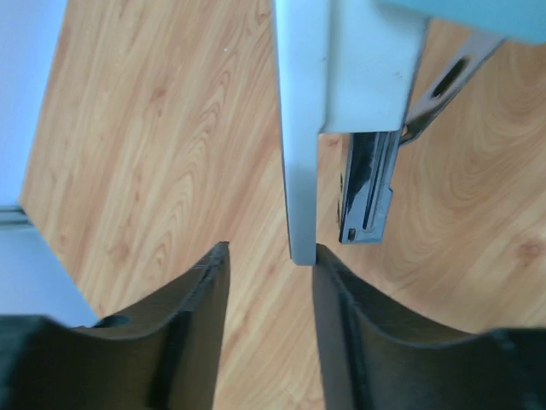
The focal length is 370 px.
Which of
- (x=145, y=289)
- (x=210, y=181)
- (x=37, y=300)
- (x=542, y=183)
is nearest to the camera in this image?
(x=542, y=183)

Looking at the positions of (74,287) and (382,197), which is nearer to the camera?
(382,197)

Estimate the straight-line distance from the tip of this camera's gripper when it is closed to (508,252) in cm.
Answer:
15.1

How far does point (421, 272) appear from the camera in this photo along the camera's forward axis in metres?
0.24

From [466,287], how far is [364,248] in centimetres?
6.8

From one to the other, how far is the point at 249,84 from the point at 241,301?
0.19 metres

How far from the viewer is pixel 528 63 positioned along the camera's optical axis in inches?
8.02

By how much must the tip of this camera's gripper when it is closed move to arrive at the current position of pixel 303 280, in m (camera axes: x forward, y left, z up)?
(0.142, -0.025, -0.041)

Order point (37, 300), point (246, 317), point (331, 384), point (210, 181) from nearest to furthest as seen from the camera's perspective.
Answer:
point (331, 384)
point (246, 317)
point (210, 181)
point (37, 300)

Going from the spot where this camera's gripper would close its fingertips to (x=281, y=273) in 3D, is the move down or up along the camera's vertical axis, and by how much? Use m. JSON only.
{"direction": "down", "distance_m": 0.037}

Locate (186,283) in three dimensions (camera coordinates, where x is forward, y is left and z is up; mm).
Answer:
(100, 24, -21)

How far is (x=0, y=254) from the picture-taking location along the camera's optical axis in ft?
1.81

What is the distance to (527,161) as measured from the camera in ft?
0.67

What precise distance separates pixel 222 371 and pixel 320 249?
0.846ft

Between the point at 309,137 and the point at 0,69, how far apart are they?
0.59 metres

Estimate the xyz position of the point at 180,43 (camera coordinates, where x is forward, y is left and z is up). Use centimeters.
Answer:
(36.6, 9.2, 16.0)

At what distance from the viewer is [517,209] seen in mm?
208

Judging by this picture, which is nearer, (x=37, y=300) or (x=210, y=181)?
(x=210, y=181)

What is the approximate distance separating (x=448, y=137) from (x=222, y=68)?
204 millimetres

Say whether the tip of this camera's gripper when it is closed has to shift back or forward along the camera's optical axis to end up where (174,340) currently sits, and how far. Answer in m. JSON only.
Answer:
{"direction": "back", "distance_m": 0.088}

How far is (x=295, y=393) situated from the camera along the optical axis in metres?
0.30

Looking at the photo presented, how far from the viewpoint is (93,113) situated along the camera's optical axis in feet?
1.51

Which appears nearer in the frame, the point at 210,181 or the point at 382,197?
the point at 382,197

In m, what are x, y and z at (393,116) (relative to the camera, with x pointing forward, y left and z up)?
(0.084, -0.027, 0.020)

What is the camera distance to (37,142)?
549 millimetres

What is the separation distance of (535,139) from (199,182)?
265mm

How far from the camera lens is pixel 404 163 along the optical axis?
244 mm
